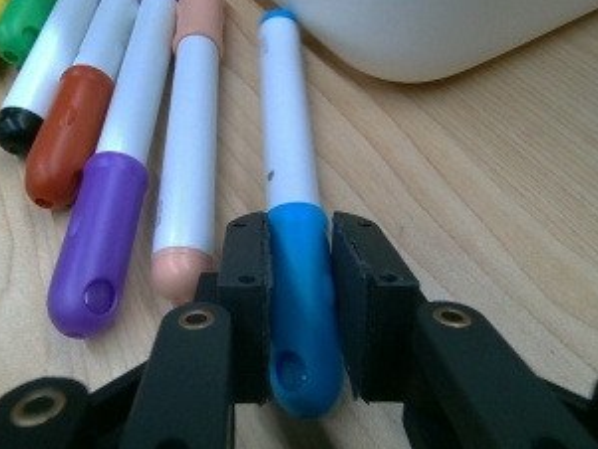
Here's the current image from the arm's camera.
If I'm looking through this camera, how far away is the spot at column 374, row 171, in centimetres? 13.5
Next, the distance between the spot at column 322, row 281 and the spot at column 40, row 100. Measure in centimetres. 10.3
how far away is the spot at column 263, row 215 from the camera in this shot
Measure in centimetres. 9.3
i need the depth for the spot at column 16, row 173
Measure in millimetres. 126
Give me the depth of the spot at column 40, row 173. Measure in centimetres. 10.8
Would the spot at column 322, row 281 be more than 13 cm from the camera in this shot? No
